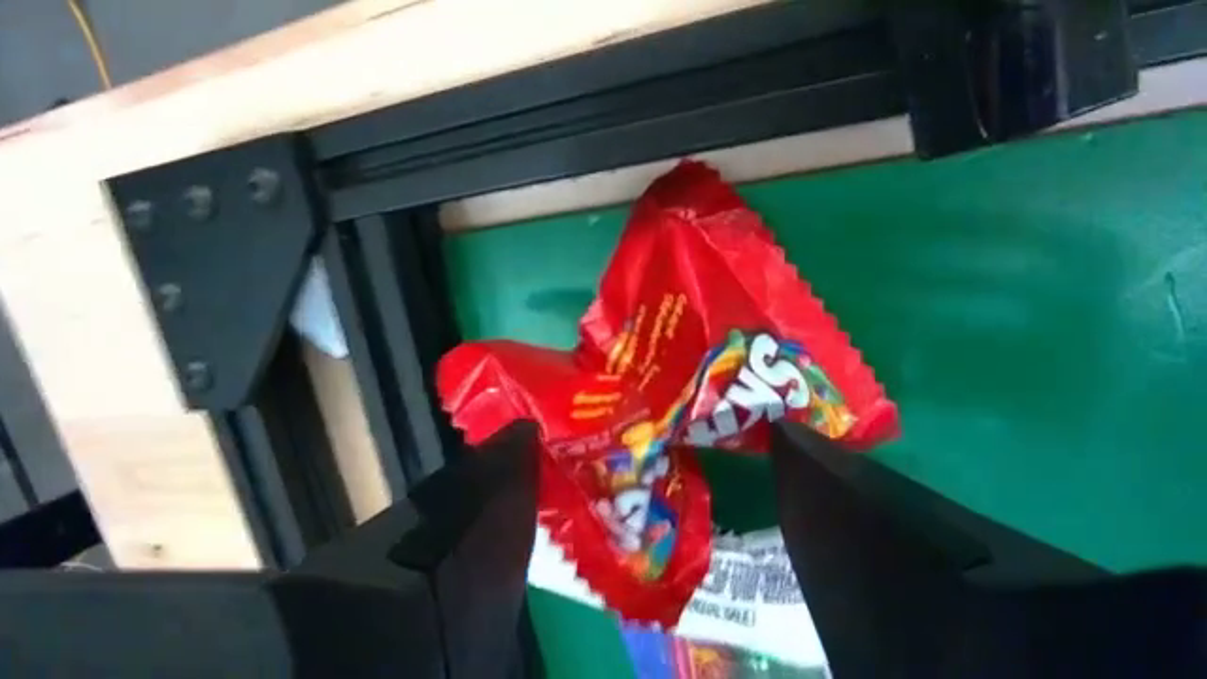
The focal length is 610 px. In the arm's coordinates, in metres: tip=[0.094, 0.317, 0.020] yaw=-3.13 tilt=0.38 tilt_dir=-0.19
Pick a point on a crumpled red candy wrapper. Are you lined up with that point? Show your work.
Crumpled red candy wrapper: pixel (689, 385)
Spot straight below the gripper: (663, 451)
Gap right in the image ≈ 0.004 m
Gap up in the image ≈ 0.012 m
Image right, in the arm's axes = (cos(yaw), sin(yaw)) = (cos(-3.13), sin(-3.13)) = (-1.000, -0.012)
Image up, in the arm's axes = (-sin(yaw), cos(yaw)) = (0.012, -1.000)
Move = gap right · image right + gap up · image up = 0.004 · (-1.000, -0.012) + 0.012 · (0.012, -1.000) = (-0.004, -0.012) m
Goal = tip + move = (0.094, 0.317) + (-0.004, -0.012) = (0.090, 0.305) m
Length of the move = √((-0.004)² + (-0.012)²) = 0.013 m
Lined up (within 0.02 m)? 0.013 < 0.02, so yes
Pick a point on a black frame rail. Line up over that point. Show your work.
Black frame rail: pixel (623, 95)
Spot straight below the gripper: (663, 451)
Gap right in the image ≈ -0.011 m
Gap up in the image ≈ 0.061 m
Image right, in the arm's axes = (cos(yaw), sin(yaw)) = (cos(-3.13), sin(-3.13)) = (-1.000, -0.012)
Image up, in the arm's axes = (-sin(yaw), cos(yaw)) = (0.012, -1.000)
Move = gap right · image right + gap up · image up = -0.011 · (-1.000, -0.012) + 0.061 · (0.012, -1.000) = (0.012, -0.061) m
Goal = tip + move = (0.094, 0.317) + (0.012, -0.061) = (0.106, 0.256) m
Length of the move = √(0.012² + (-0.061)²) = 0.062 m
Lined up before moving (within 0.02 m)? 0.062 ≥ 0.02, so no
